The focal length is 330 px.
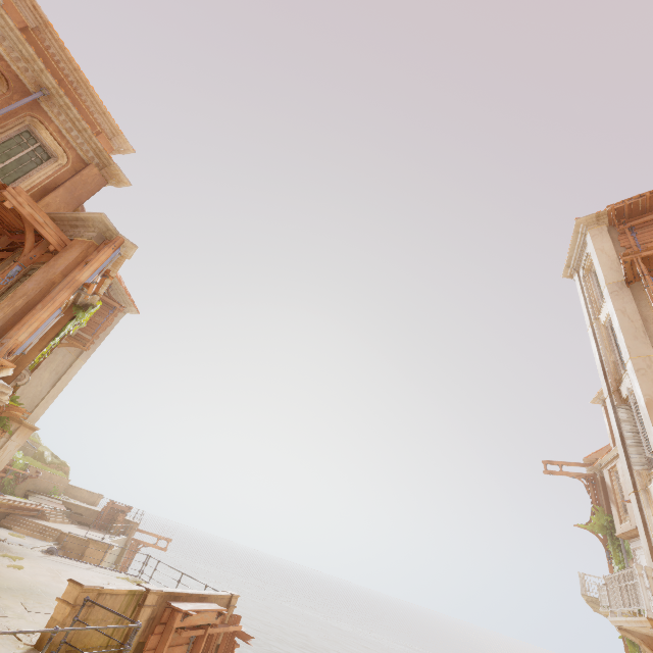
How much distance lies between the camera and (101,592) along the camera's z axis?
7988 mm

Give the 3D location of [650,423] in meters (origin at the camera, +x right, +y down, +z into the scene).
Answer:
(10.47, 3.15, 10.55)

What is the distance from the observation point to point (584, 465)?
23922mm

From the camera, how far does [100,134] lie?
1558cm

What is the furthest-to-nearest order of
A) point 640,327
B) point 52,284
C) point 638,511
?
point 640,327 → point 638,511 → point 52,284

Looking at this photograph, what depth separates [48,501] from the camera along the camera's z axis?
2427 cm

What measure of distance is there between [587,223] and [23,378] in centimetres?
2564

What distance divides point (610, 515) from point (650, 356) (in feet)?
53.5

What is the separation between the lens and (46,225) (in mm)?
9039

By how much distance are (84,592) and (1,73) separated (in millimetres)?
14681

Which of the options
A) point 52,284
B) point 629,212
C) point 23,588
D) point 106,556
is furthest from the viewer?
point 106,556

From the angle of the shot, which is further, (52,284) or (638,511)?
(638,511)

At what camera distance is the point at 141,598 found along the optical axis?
29.9 ft

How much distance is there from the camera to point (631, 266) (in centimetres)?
1285

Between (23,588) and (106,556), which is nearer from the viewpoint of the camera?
(23,588)

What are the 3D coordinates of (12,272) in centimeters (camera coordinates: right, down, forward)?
(-830, -142, 864)

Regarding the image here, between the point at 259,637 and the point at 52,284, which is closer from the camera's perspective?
the point at 52,284

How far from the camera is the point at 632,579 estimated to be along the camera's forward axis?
9.05 m

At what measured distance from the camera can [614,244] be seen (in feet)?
49.8

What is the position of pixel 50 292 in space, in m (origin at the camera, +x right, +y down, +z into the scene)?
(-7.16, -0.89, 8.47)

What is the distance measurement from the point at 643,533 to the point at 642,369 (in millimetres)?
5475

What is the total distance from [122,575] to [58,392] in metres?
10.2

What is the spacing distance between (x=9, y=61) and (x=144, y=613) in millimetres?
16833
